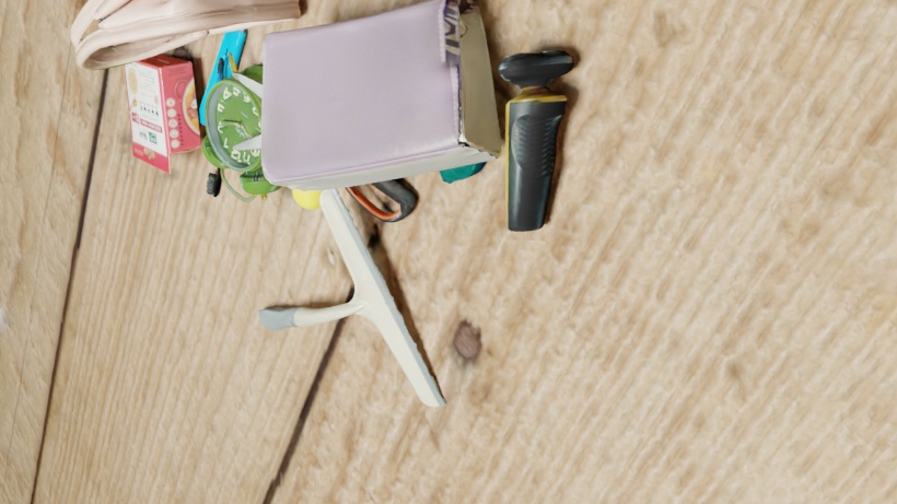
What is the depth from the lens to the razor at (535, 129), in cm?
83.2
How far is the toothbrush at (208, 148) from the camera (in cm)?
114.6
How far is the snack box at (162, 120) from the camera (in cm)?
119.3
